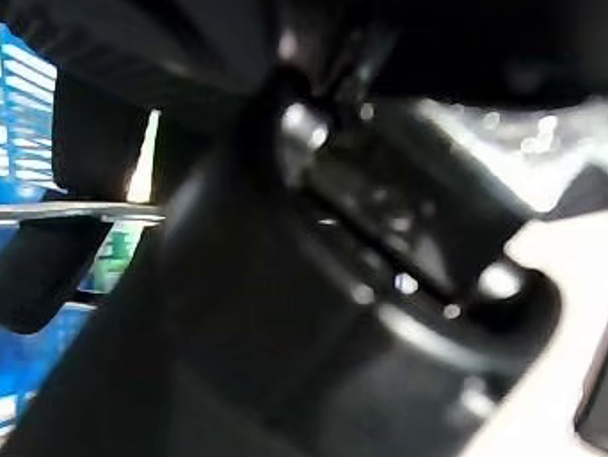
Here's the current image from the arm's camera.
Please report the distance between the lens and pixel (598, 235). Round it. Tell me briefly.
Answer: From where the picture was taken, pixel (598, 235) is about 87 cm away.
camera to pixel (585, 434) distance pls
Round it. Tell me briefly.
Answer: In camera coordinates, pixel (585, 434) has a depth of 84 cm.
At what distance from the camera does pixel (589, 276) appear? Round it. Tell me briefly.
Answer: The depth of pixel (589, 276) is 87 cm.
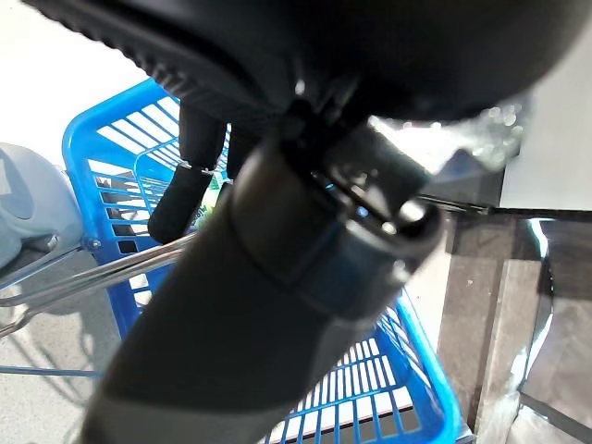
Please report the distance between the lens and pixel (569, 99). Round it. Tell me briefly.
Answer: From where the picture was taken, pixel (569, 99) is about 51 cm away.
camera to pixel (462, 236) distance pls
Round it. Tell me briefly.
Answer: In camera coordinates, pixel (462, 236) has a depth of 75 cm.
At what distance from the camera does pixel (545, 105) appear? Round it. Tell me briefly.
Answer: The depth of pixel (545, 105) is 54 cm.
